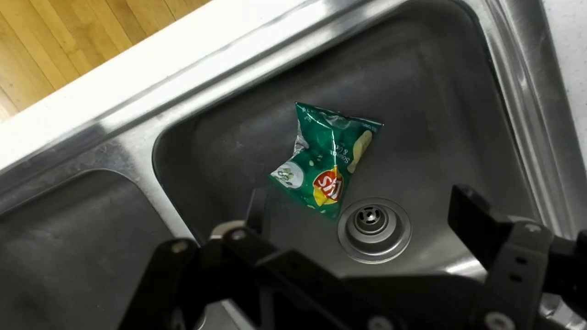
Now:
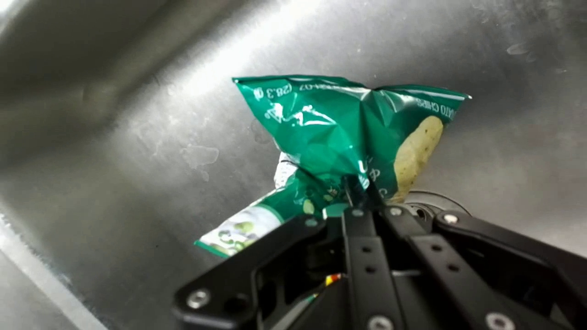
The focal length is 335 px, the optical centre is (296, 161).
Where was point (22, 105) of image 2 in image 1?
[177, 134]
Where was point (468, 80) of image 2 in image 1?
[410, 140]
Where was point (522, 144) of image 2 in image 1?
[434, 175]
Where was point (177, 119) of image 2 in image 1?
[242, 144]
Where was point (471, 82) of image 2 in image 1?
[411, 141]
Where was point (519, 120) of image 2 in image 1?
[433, 162]
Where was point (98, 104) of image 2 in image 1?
[197, 132]
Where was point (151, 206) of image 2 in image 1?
[218, 197]
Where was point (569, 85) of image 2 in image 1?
[457, 147]
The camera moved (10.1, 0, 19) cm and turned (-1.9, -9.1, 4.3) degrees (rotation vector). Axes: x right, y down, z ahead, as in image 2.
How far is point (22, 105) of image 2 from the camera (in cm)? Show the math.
In image 1: (177, 134)
Lens distortion: small
With the camera's turn undone = (177, 134) rotated by (1.9, 9.1, -4.3) degrees = (232, 131)
Disparity in x = 232 - 22 = 210 px
Pixels from centre = 232 - 296 = -64 px
Depth = (focal length * move right - pixels from centre * move ahead) / disparity = (335 * 10.1 - (-64) * 19) / 210 = (3383.5 - (-1216)) / 210 = 4599.5 / 210 = 21.9 cm
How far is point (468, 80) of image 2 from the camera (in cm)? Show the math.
In image 1: (410, 140)
Lens distortion: small
With the camera's turn undone = (410, 140) rotated by (1.9, 9.1, -4.3) degrees = (471, 116)
Disparity in y = 116 - 80 = 36 px
Pixels from centre = 116 - 161 = -45 px
Depth = (focal length * move down - pixels from centre * move ahead) / disparity = (335 * 0 - (-45) * 19) / 36 = (0 - (-855)) / 36 = 855 / 36 = 23.8 cm
